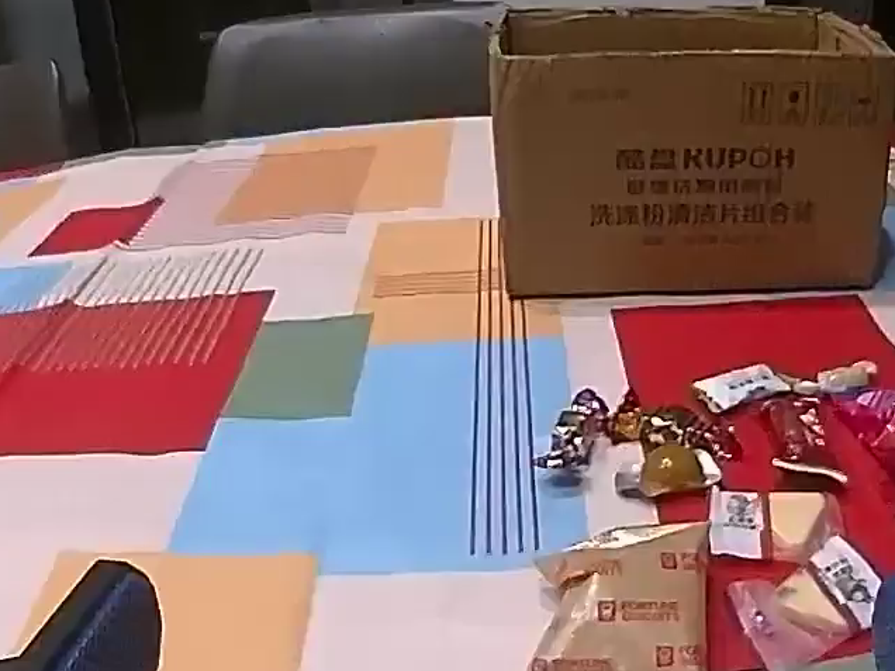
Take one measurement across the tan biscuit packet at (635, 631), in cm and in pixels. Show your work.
True size ≈ 5.5 cm
Edges: (543, 634), (705, 630)
Size in the image = √((705 − 543)² + (634 − 630)²) = 162 px
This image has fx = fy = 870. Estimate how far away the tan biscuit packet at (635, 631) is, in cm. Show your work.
Depth = focal length × true size ÷ size in the image = 870 × 5.5 ÷ 162 = 29.5 cm
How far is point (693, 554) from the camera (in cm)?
29.3
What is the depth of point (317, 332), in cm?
50.9
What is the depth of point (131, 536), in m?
0.358
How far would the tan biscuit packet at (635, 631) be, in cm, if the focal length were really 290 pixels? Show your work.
Depth = focal length × true size ÷ size in the image = 290 × 5.5 ÷ 162 = 9.8 cm
